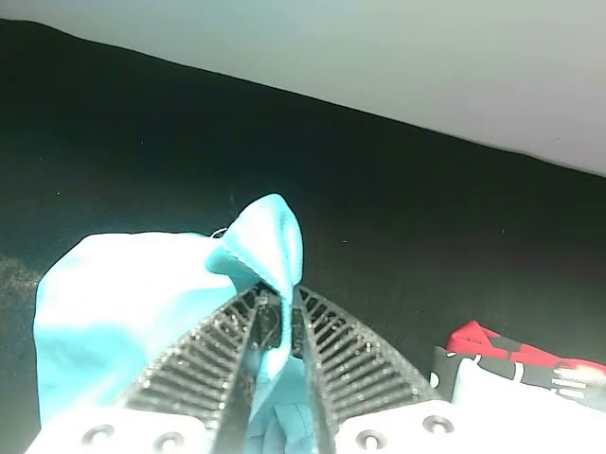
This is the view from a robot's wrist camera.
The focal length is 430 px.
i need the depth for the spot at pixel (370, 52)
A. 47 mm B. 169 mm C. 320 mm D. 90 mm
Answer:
C.
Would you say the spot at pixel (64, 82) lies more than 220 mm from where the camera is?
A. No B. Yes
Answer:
B.
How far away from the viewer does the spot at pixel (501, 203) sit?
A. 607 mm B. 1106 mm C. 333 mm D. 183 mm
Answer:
C.
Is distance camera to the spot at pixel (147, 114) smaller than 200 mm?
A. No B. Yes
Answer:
A.
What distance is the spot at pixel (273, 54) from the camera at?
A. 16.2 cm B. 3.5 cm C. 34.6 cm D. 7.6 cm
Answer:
C.
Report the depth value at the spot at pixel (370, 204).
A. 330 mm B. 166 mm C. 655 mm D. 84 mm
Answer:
A.
